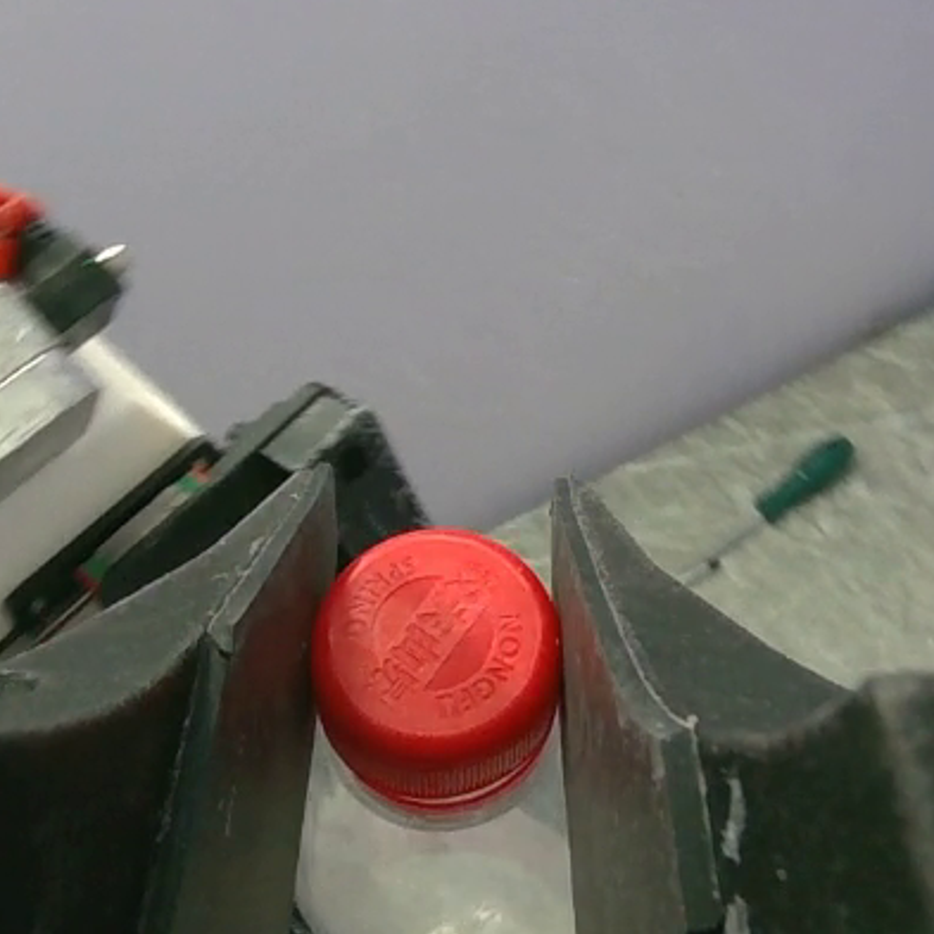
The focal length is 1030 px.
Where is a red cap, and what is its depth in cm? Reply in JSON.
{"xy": [438, 628], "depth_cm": 12.3}
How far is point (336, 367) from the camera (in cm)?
74.6
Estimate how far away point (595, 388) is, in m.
0.83
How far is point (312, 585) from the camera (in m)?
0.12
